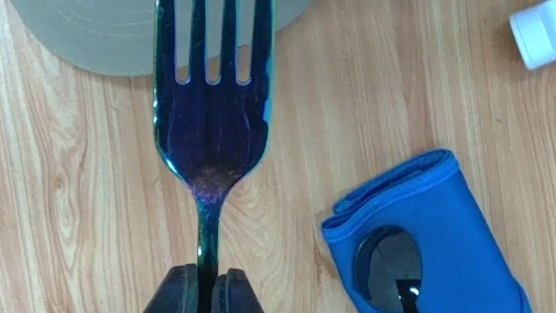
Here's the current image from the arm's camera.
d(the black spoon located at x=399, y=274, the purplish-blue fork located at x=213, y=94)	25.2 cm
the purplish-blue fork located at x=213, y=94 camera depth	12.4 cm
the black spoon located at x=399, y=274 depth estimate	35.4 cm
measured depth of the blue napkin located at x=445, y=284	36.8 cm
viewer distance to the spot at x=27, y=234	32.5 cm
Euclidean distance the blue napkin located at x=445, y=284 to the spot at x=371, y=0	15.4 cm
